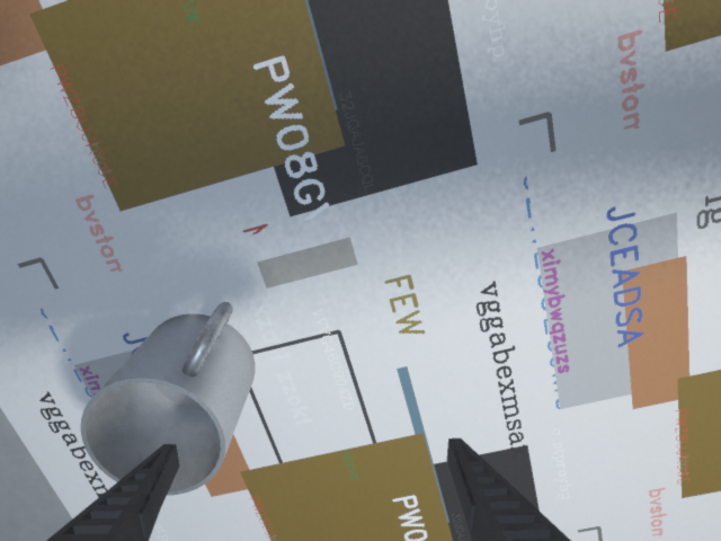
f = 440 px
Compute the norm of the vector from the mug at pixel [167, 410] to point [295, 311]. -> ~130mm
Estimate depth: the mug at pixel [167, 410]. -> ~338mm
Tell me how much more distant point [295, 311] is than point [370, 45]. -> ~59mm
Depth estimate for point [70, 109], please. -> ~277mm
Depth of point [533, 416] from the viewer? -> ~362mm
